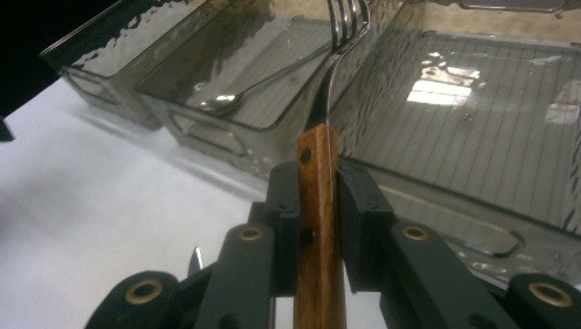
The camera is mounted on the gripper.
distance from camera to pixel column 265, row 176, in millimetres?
Approx. 259 millimetres
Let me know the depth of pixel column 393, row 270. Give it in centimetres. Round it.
Approx. 7 centimetres
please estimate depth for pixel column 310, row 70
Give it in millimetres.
Approx. 347 millimetres
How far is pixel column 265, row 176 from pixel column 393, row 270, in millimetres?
Approx. 199 millimetres
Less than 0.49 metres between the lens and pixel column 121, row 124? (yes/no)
Yes
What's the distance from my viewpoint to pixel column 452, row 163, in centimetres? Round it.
Approx. 24 centimetres
